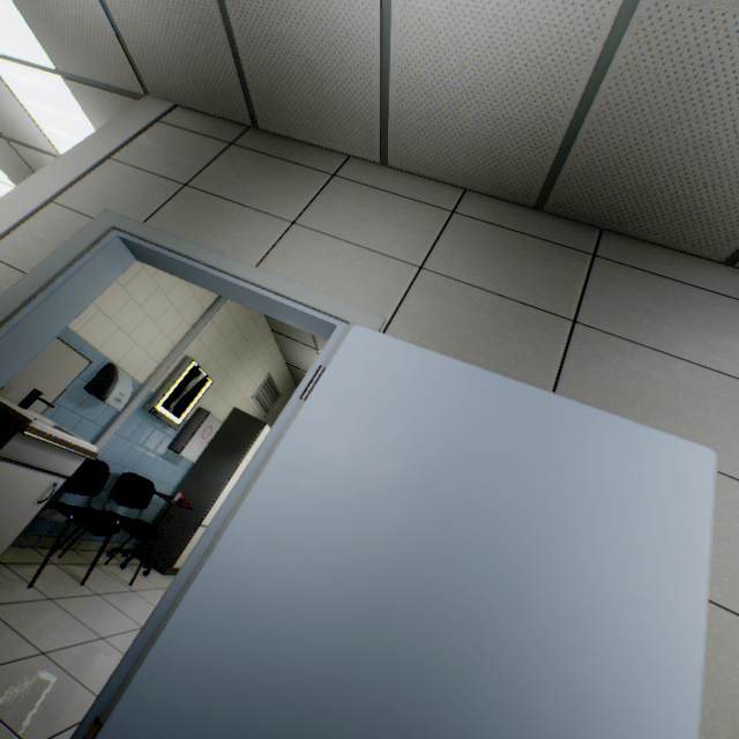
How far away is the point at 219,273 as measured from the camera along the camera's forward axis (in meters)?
2.00

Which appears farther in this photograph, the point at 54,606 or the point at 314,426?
the point at 54,606

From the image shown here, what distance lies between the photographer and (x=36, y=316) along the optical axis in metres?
1.93

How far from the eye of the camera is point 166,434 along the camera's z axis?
4281mm

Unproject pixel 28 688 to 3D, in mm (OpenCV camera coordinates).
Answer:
(-1630, 1525, 1765)

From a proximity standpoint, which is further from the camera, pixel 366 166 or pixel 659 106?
pixel 366 166

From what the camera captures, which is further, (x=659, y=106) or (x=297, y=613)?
(x=659, y=106)

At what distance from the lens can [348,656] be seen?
3.58 ft

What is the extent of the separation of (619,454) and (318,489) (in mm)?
1081

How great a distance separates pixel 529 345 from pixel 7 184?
781 centimetres

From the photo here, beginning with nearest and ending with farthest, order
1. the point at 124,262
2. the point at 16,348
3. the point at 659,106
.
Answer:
the point at 659,106 < the point at 16,348 < the point at 124,262

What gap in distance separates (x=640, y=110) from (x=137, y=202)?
2706 millimetres

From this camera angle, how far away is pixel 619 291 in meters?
1.90

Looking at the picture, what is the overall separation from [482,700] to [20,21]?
16.3 ft

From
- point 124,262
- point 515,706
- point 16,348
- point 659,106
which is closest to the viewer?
point 515,706

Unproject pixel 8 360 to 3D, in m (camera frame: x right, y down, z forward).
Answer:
(-1.85, -0.04, 1.90)

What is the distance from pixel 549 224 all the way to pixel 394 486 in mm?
1773

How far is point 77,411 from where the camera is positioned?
123 inches

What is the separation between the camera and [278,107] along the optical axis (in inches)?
94.7

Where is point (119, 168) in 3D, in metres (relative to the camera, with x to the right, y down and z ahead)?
(-1.67, -1.34, 2.46)

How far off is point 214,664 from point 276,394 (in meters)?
5.53

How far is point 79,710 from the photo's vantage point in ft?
5.91

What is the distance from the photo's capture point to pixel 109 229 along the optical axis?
7.06 ft
